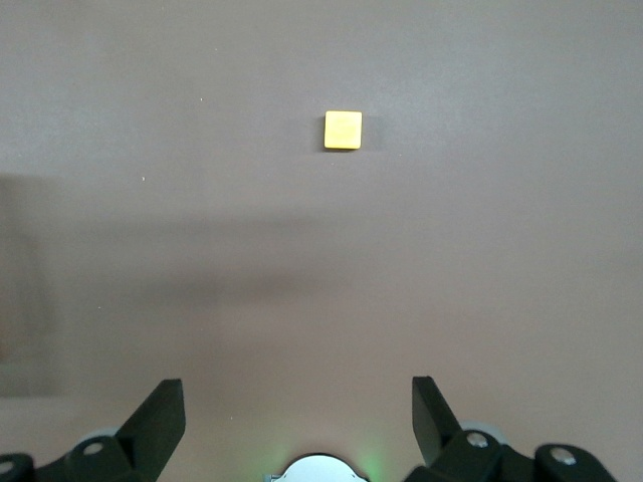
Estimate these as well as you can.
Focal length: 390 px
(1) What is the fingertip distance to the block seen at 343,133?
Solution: 0.446 meters
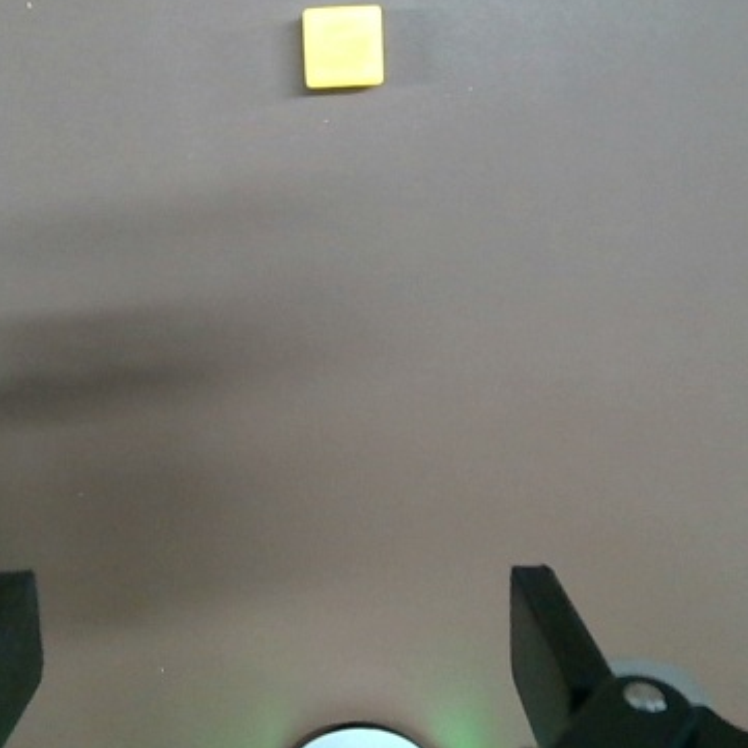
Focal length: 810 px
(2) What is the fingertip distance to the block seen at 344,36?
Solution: 0.423 meters
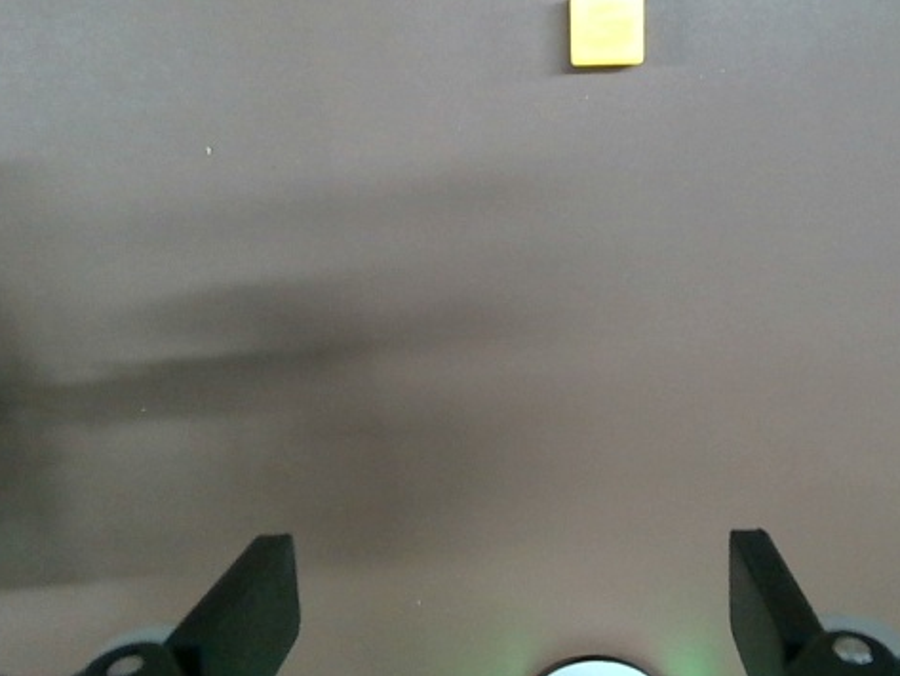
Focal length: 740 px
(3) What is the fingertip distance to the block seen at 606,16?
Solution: 0.424 meters
